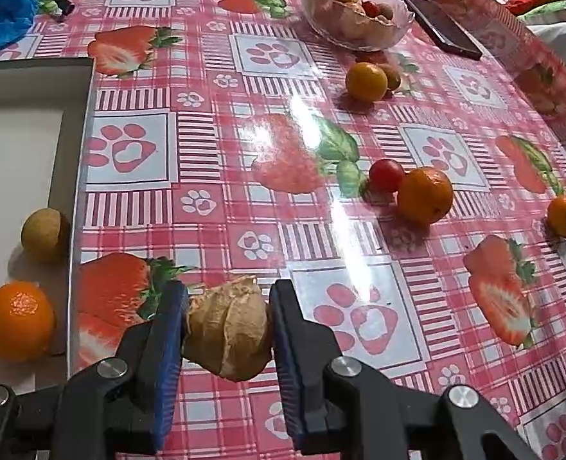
> Say which is more distant from the camera: the spot at <509, 375> or the spot at <356, 384>. Return JSON.
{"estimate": "spot at <509, 375>"}
> Looking at this photo, would you say the spot at <530, 85> is nearer to the camera than the spot at <32, 6>? Return JSON.
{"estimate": false}
> Determine whether the spot at <478, 38> is positioned at a distance of less than 86 cm from the camera. Return JSON.
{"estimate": true}
> I want to know how far the spot at <303, 128> is from the spot at <32, 6>. Report lengths in cm. Return JSON.
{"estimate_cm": 28.2}
> Tell me the distance between the camera and the spot at <318, 173>. Report lengths in cm. Return JSON.
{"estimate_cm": 25.7}
> Quick one: depth of the spot at <303, 128>? Report lengths in cm. Return JSON.
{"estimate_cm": 27.9}
> Give the 3D distance separating the spot at <478, 38> and the spot at <509, 375>. Report lengths in cm. Return JSON.
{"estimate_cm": 50.8}
